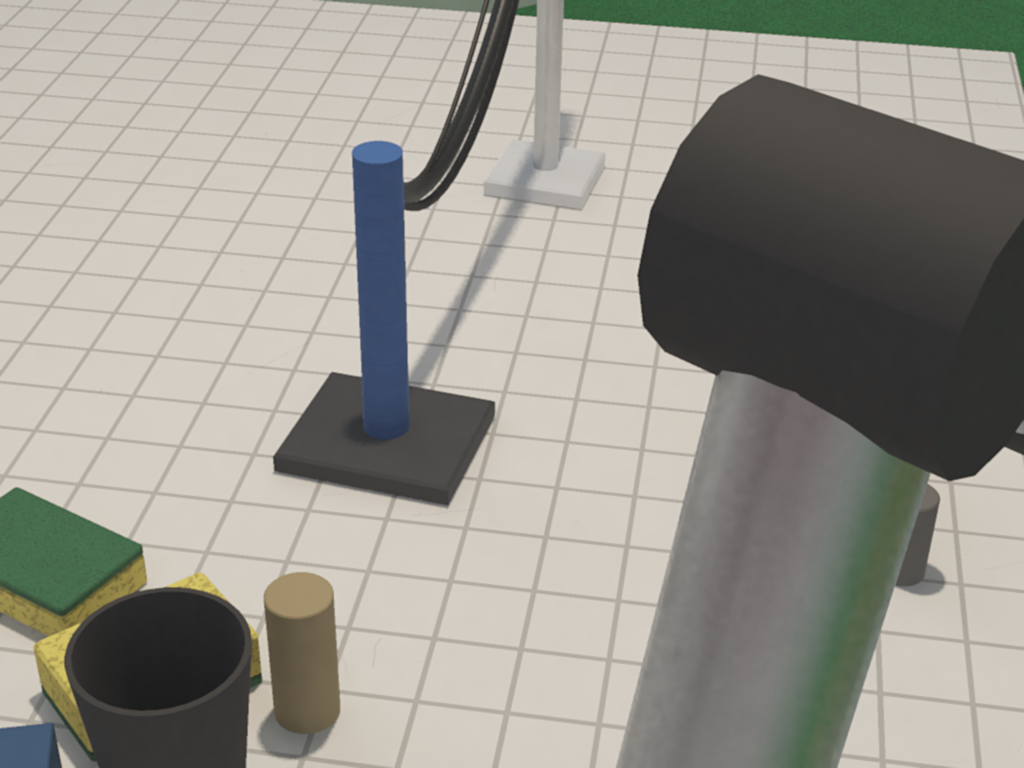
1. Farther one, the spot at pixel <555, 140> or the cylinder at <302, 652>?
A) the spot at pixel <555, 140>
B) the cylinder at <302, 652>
A)
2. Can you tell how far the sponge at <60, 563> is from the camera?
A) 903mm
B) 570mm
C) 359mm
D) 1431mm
A)
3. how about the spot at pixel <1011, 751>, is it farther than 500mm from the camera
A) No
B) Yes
B)
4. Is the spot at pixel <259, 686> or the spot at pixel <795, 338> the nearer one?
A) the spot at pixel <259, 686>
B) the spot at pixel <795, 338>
B)
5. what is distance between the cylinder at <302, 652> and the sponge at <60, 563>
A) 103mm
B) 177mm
B)
